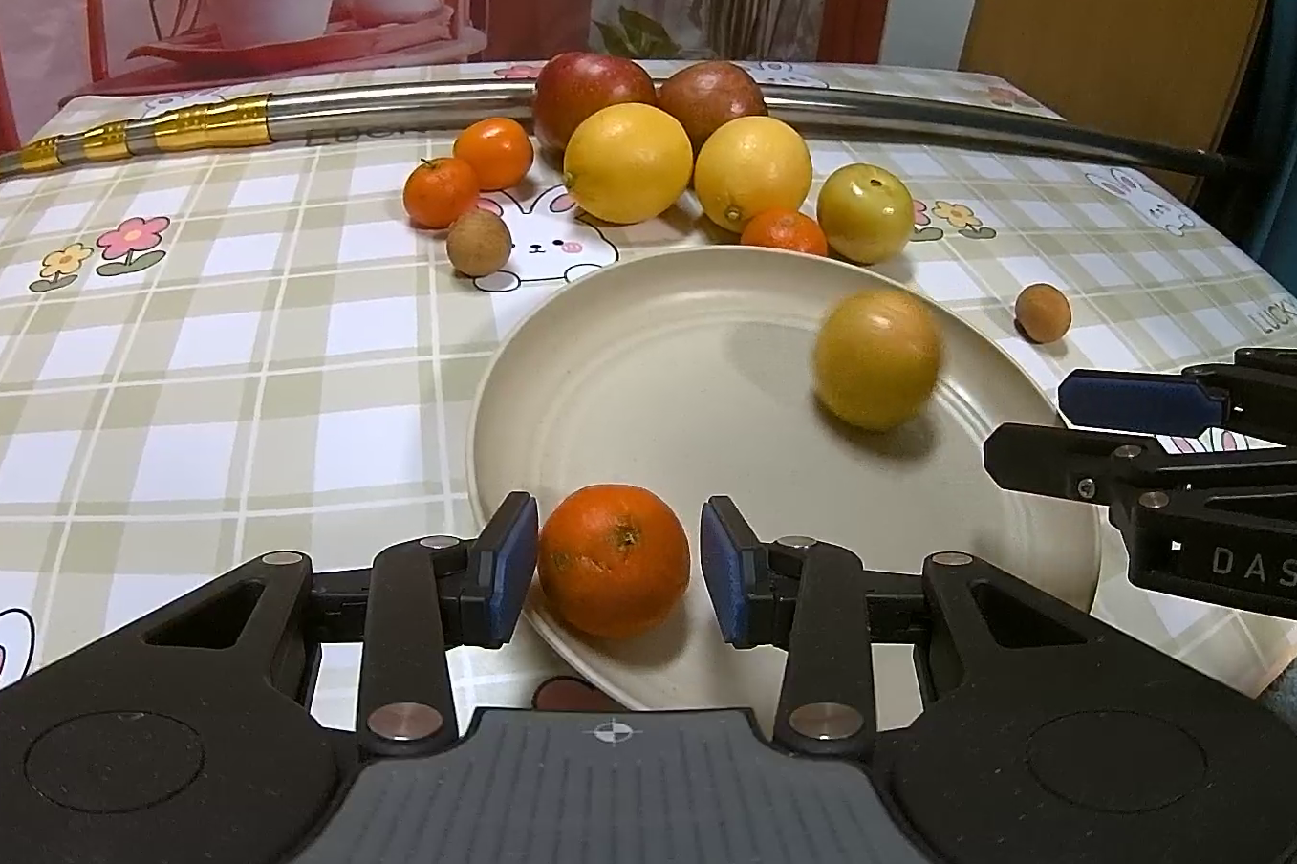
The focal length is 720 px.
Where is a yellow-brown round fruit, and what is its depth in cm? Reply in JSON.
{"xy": [877, 358], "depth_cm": 22.1}
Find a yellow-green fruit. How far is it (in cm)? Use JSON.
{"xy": [865, 213], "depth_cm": 30.6}
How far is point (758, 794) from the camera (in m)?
0.050
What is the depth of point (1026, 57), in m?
0.640
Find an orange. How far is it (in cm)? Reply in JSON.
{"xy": [615, 559], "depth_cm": 14.7}
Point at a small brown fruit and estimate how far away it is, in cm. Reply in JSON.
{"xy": [1042, 313], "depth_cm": 28.4}
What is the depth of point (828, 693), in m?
0.065
